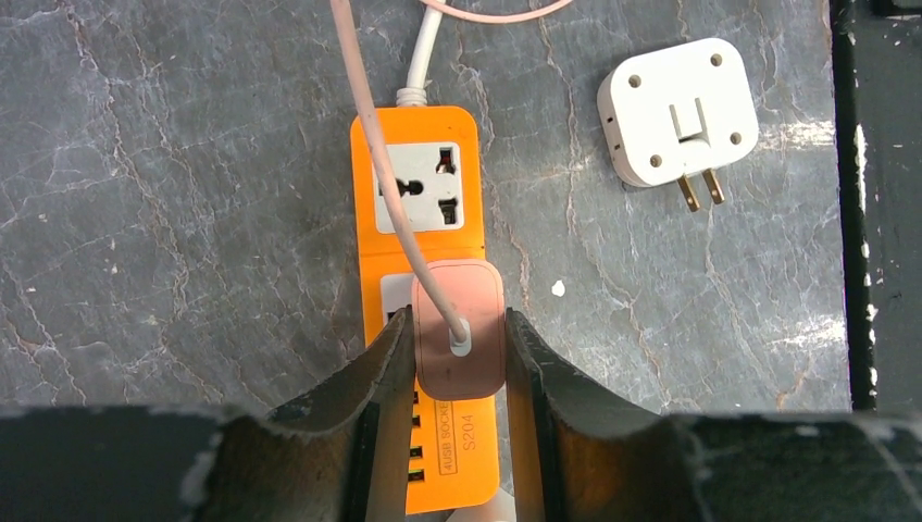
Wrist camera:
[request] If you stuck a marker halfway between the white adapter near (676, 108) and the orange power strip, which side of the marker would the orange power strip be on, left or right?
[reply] Left.
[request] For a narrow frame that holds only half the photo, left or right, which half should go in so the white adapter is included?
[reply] Right.
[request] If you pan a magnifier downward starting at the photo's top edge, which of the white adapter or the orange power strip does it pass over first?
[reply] The white adapter.
